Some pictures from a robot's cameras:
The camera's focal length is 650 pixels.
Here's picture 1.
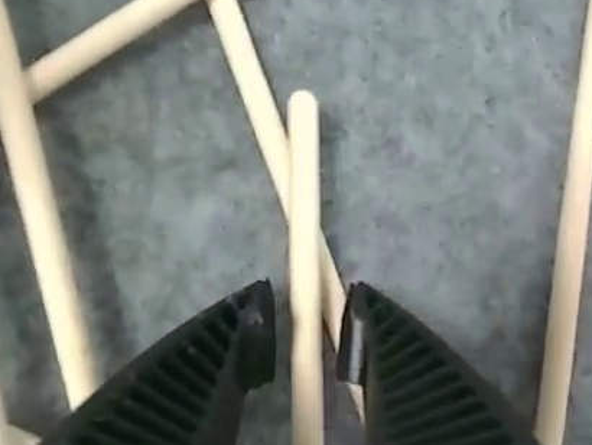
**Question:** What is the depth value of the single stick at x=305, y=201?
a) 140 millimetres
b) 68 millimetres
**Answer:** a

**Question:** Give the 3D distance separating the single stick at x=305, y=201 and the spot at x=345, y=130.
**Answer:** 22 millimetres.

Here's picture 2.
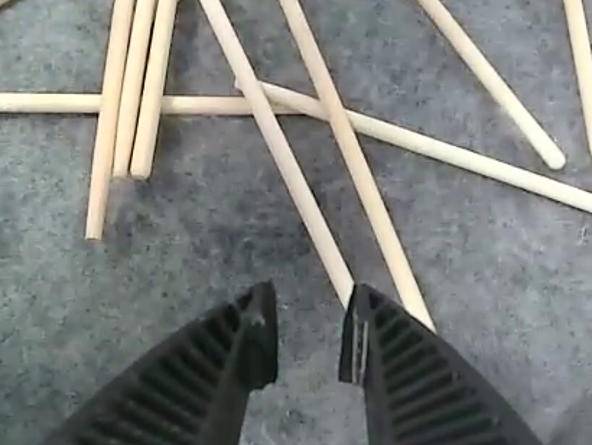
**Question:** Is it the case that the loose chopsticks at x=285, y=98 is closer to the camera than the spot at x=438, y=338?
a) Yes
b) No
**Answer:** b

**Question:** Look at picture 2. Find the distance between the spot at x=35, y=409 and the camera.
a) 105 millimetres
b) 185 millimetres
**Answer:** b

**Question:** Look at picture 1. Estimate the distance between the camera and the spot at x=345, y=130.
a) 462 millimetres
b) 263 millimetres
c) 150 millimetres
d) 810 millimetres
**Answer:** c

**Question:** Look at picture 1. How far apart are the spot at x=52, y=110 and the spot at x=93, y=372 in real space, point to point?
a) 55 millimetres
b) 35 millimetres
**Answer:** a

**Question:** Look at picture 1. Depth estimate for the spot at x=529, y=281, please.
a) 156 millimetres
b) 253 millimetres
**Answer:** a

